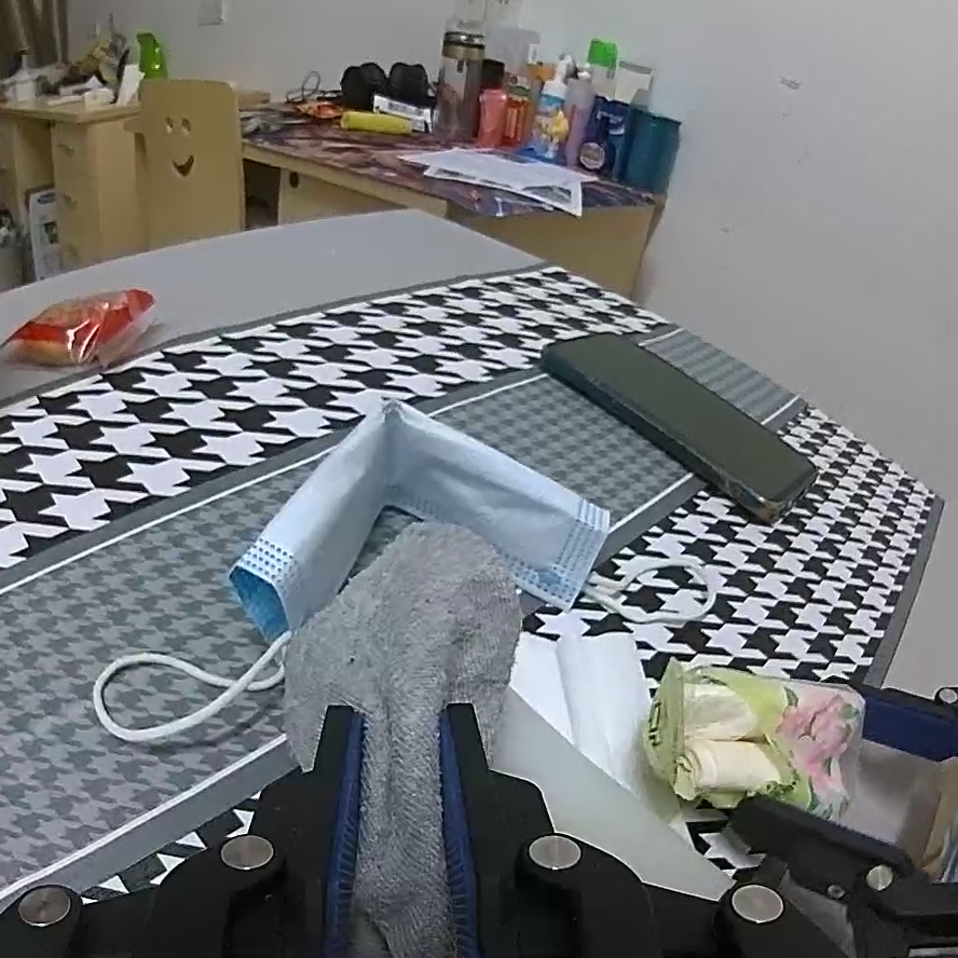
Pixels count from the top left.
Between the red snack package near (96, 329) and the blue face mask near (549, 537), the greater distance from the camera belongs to the red snack package.
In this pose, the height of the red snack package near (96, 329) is 0.027 meters.
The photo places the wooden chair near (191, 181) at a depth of 0.983 meters.
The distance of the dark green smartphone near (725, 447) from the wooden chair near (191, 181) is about 1.036 meters.
